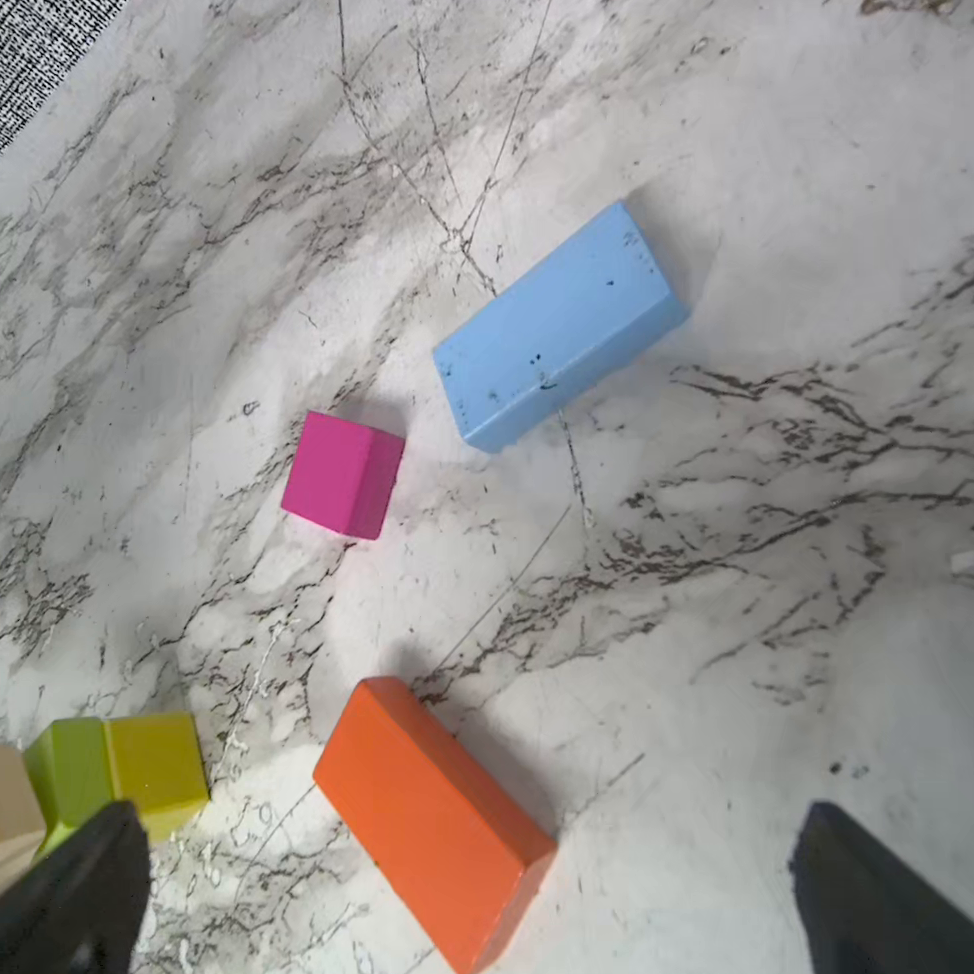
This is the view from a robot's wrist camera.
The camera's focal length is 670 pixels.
<question>A graduated filter darkens the photo progressively toward its top edge. Which of the orange slab at 434,821 or the magenta cube at 344,473 gets darkened more?</question>
<answer>the magenta cube</answer>
<question>If every pixel's x is replaced by image width minus x, does the blue slab at 559,326 then sit to the right or left of the magenta cube at 344,473?</question>
<answer>left</answer>
